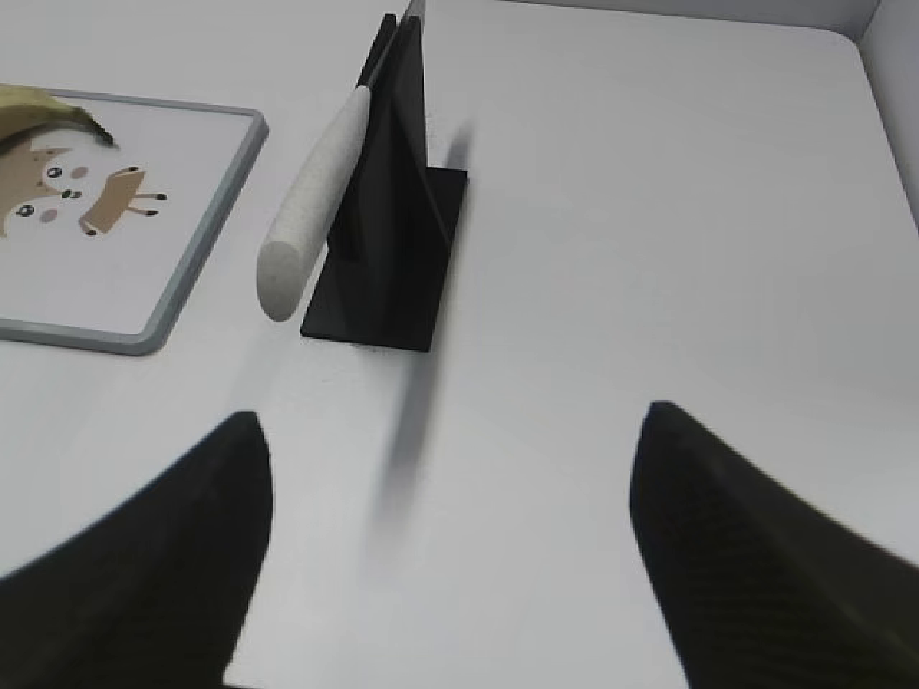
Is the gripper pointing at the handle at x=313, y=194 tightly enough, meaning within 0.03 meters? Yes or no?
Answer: No
